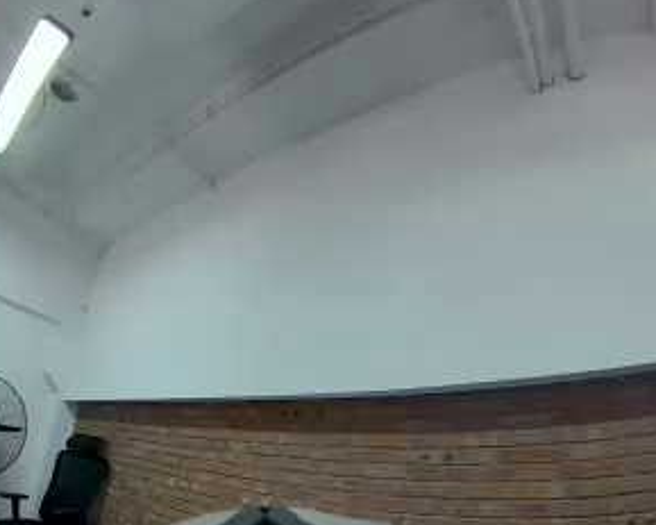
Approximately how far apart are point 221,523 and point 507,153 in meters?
1.688

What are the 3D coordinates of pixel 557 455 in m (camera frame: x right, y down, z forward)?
(0.756, 0.559, 0.903)

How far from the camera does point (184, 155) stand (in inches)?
94.41

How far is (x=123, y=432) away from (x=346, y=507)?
174.5cm

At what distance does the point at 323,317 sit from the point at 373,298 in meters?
0.230

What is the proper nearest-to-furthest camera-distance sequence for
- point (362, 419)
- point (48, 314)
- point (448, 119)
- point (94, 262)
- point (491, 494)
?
point (491, 494), point (362, 419), point (448, 119), point (48, 314), point (94, 262)

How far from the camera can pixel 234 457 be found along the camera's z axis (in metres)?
1.425

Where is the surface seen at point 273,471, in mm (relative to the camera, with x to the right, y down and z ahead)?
(-217, 908, 1300)

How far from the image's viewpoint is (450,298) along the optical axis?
123.5 centimetres

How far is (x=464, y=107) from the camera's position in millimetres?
1719

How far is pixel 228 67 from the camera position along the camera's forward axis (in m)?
1.919

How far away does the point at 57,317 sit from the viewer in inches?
105.07

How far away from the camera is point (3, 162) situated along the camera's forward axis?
2.301m

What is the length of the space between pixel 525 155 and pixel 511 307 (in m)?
0.695

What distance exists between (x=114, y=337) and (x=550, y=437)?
2.776 m

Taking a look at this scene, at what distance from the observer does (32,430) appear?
6.686ft

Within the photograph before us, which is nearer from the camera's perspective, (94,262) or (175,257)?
(175,257)

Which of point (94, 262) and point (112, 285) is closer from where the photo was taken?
point (112, 285)

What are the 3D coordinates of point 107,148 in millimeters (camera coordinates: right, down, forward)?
(-1639, -956, 2333)

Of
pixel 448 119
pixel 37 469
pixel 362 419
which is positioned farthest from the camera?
pixel 37 469

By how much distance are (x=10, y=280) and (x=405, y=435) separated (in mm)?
3459

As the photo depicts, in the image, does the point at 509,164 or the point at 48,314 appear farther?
the point at 48,314

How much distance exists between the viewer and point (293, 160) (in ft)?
7.262
